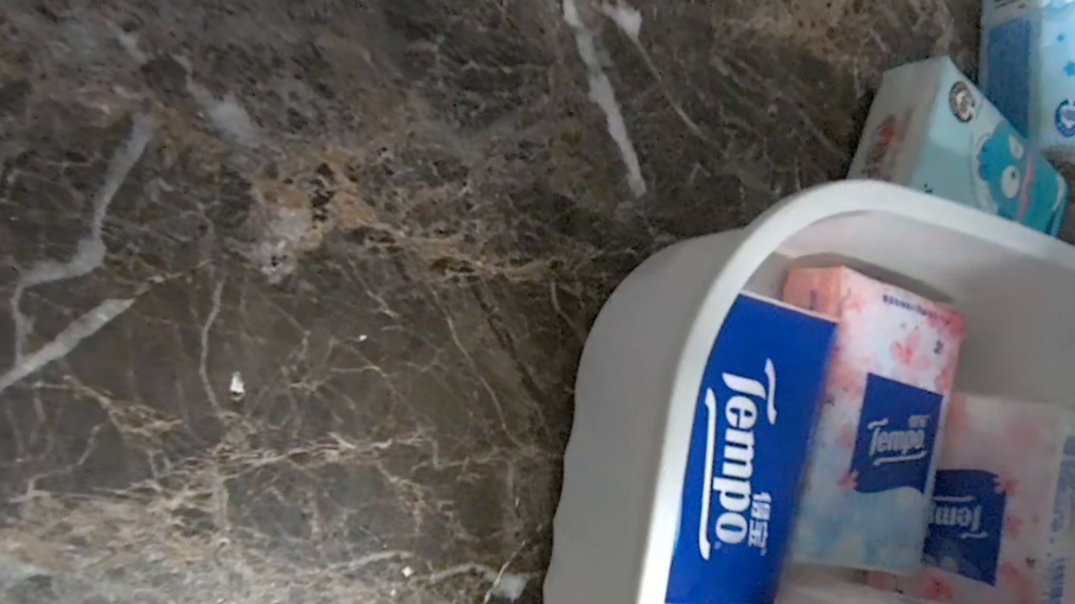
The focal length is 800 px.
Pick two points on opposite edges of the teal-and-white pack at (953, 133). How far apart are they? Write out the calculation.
Real span ~ 5.7 cm
Edge pixels: (869, 109), (1046, 160)
Span in the image = sqrt((1046 - 869)**2 + (160 - 109)**2) = 184 px
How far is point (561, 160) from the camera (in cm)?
19.9
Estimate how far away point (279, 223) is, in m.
0.170
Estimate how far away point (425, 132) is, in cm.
18.3
